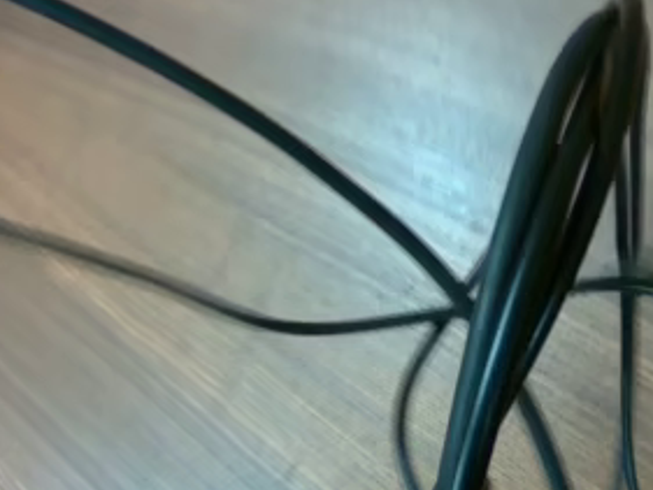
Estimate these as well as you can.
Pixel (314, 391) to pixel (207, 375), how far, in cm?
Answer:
7.3 centimetres
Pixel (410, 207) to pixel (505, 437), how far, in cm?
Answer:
11.7 centimetres
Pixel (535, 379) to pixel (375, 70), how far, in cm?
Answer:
17.9 centimetres
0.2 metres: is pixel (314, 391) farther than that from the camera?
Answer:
yes
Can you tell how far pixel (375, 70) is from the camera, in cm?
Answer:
39.0 centimetres
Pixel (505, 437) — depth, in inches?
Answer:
12.2 inches
